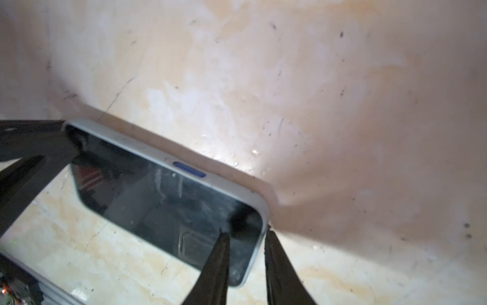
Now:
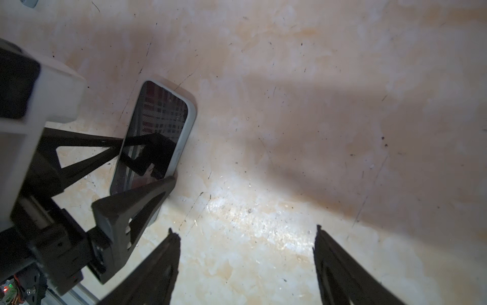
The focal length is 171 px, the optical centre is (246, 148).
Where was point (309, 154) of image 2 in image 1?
[331, 225]
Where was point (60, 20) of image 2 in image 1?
out of view
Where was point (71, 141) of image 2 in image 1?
moved
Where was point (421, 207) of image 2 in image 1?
out of view
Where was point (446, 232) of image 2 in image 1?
out of view
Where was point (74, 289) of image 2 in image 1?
[69, 299]
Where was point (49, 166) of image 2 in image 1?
moved
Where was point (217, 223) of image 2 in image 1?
hidden
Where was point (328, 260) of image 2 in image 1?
on the gripper
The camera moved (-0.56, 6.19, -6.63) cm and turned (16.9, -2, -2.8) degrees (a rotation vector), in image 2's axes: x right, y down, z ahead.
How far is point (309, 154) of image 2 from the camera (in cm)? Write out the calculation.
Same point in image 1: (331, 225)
Lens distortion: small, but non-square pixels can throw off triangulation
Depth by eye: about 14.2 cm
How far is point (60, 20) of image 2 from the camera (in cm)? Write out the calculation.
Same point in image 1: out of view, so can't triangulate
Depth by eye: about 25.0 cm
